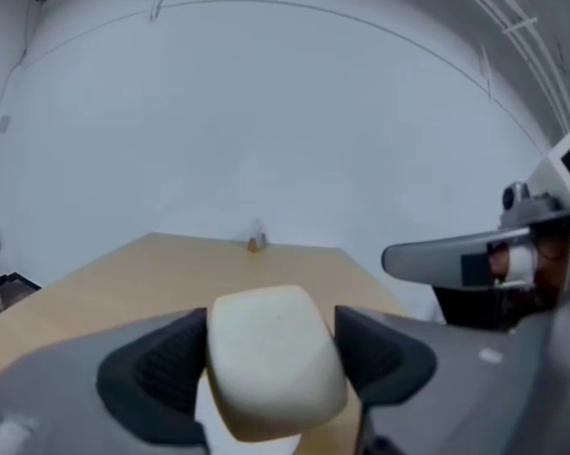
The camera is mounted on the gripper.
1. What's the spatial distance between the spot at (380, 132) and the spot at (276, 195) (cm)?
63.7cm
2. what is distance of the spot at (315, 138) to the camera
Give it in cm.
79.5cm
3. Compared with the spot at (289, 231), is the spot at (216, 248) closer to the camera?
Yep
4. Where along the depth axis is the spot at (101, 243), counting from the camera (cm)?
70.0cm
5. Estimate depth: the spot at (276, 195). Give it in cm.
82.9cm
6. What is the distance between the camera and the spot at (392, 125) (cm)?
84.4cm
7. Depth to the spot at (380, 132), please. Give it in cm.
84.1cm
